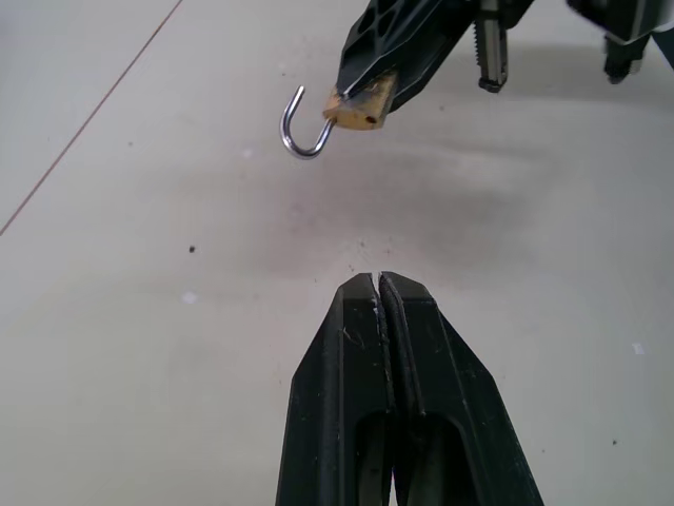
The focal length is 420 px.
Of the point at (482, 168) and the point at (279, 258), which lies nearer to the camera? The point at (279, 258)
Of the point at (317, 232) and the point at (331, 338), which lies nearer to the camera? The point at (331, 338)
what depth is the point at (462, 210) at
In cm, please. Approximately 20.9 cm
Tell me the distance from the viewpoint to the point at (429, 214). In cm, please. Approximately 20.7 cm
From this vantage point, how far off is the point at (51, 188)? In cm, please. Approximately 20.7 cm
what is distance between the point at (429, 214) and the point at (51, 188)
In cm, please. Approximately 19.0 cm
